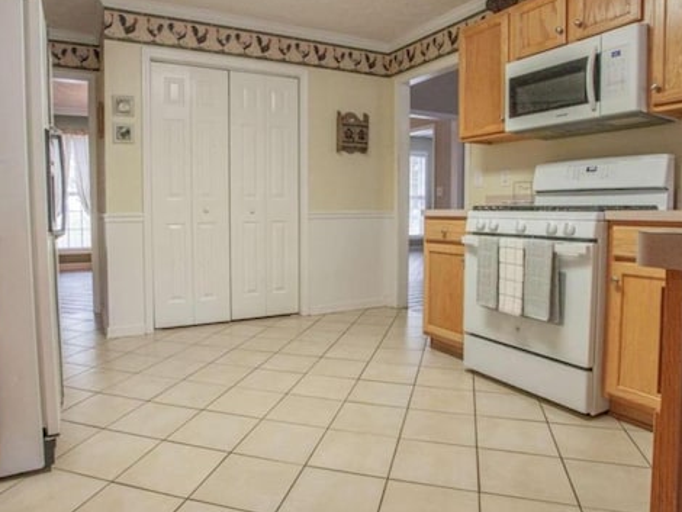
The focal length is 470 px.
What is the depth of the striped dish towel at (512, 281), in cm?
226.7
